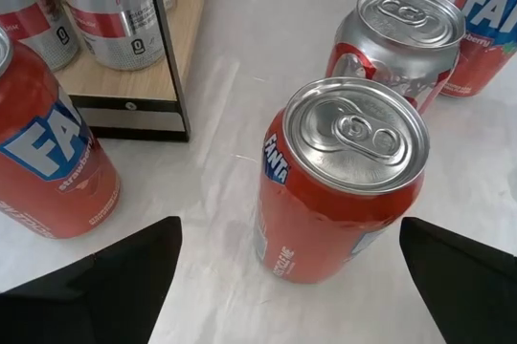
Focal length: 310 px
To face the silver can at (x=398, y=34) head-on, the hand should translate 5.5 centimeters to the right and 6.8 centimeters up.
The up/down offset of the red Fanta can at (x=503, y=20) from the tool axis, in the end effector's frame, is 8.6 centimeters up.
The image puts the silver can at (x=398, y=34) at a depth of 14.5 centimeters.
The side offset from the fingertips to the red Fanta can at (x=503, y=20) works out to 17.1 centimeters to the right.
The approach-axis offset between the TCP and the red Fanta can at (x=503, y=20) is 15.9 centimeters.
